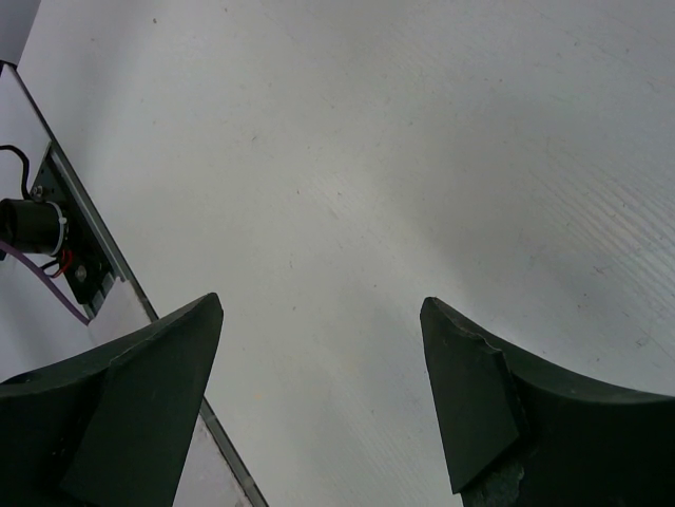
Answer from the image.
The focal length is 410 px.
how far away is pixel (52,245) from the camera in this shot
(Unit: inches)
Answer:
18.9
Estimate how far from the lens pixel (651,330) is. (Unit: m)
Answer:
0.204
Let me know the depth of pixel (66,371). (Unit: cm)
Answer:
7.9
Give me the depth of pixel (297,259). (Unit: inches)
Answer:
12.6
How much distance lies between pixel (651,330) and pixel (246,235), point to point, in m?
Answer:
0.281
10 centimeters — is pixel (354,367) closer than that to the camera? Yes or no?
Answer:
no
